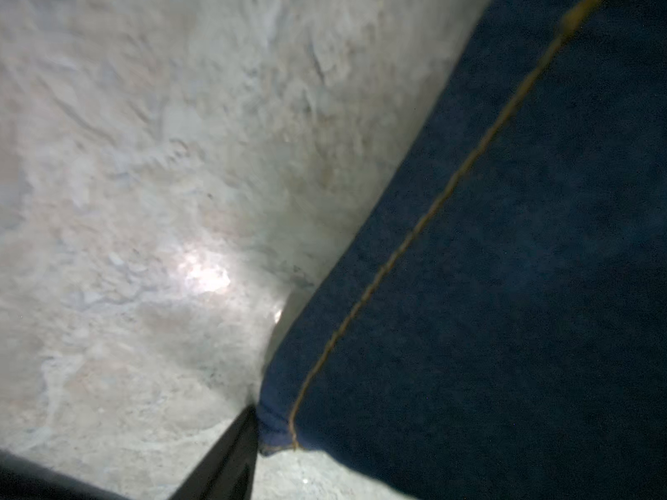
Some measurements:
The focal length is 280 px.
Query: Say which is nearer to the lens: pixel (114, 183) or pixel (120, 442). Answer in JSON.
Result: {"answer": "pixel (114, 183)"}
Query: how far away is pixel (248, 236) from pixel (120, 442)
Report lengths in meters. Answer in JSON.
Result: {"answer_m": 0.089}
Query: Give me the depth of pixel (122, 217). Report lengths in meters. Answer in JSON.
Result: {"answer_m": 0.066}
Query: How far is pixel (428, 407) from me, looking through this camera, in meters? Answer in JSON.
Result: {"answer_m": 0.075}
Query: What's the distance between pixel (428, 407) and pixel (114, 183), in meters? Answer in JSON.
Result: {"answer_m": 0.092}
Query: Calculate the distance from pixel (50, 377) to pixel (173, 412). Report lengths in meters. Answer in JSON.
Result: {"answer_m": 0.036}
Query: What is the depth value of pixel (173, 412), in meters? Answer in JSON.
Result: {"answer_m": 0.092}
